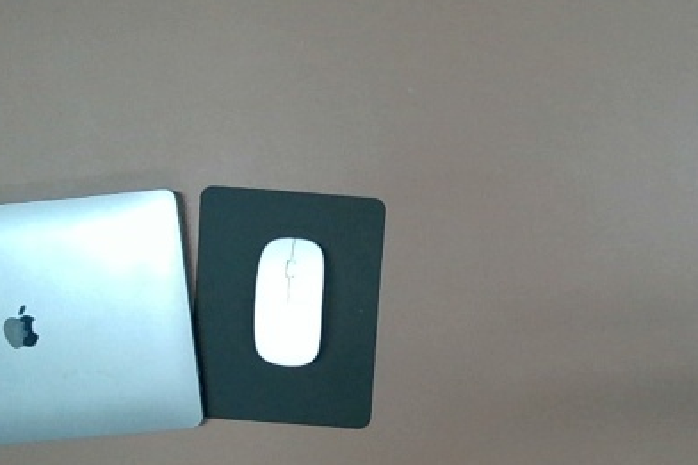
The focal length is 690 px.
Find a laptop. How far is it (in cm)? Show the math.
Pixel: (16, 323)
Endpoints: (10, 205), (32, 441)
Size in the image = sqrt((32 - 10)^2 + (441 - 205)^2) = 237 px
Actual size ≈ 20.9 cm
Depth = focal length * actual size / size in the image = 690 * 20.9 / 237 = 60.8 cm
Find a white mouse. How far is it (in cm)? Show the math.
Pixel: (289, 275)
Endpoints: (285, 366), (292, 238)
Size in the image = sqrt((292 - 285)^2 + (366 - 238)^2) = 128 px
Actual size ≈ 11.3 cm
Depth = focal length * actual size / size in the image = 690 * 11.3 / 128 = 60.9 cm
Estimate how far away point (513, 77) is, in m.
0.607
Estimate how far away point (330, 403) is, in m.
0.627
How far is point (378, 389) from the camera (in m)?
0.628
